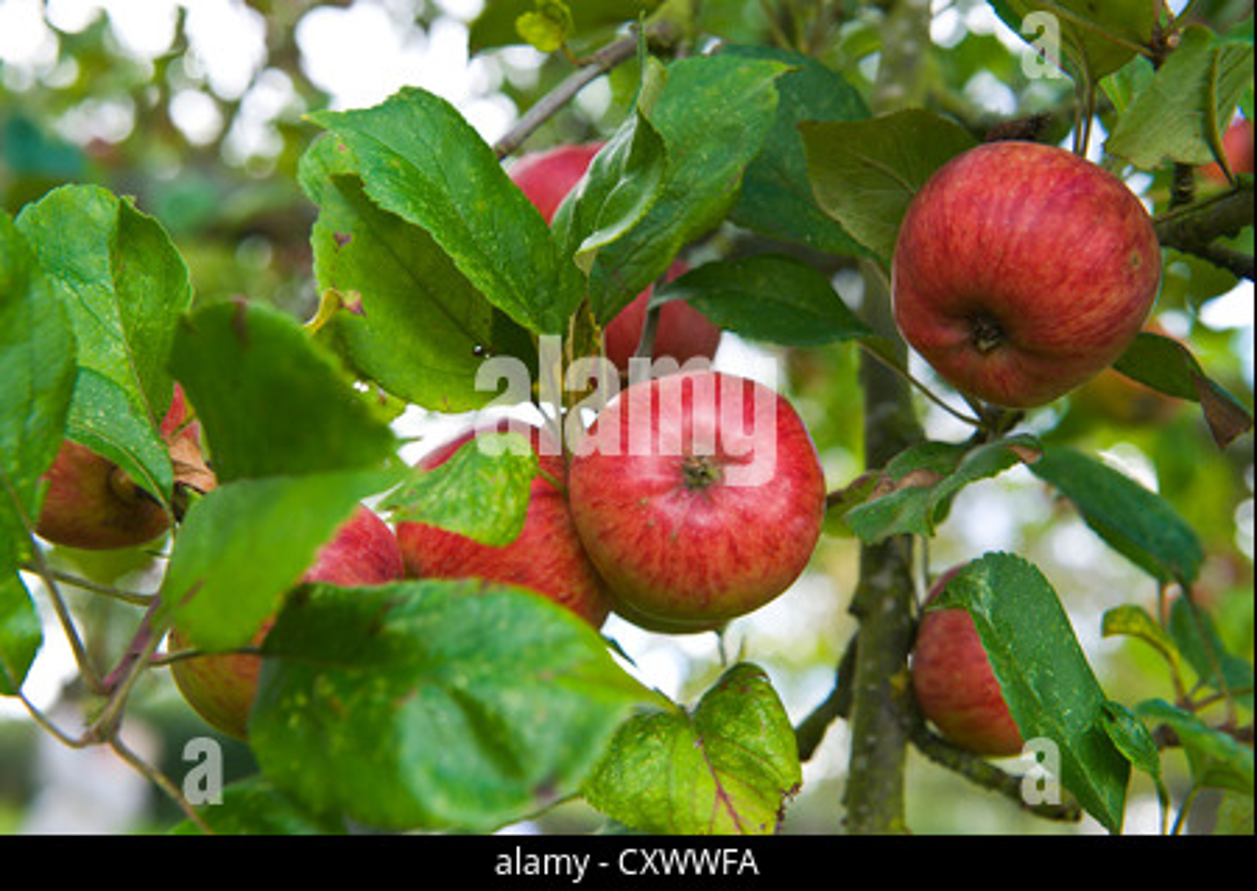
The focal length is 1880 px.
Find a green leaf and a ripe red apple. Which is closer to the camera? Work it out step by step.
Green leaf: at (434, 702), depth ≈ 40.5 cm
Ripe red apple: at (1023, 272), depth ≈ 52.5 cm
Compare the depths: 40.5 < 52.5
Closer: green leaf
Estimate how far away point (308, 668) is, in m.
0.425
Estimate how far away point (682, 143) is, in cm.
55.6
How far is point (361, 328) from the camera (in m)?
0.546
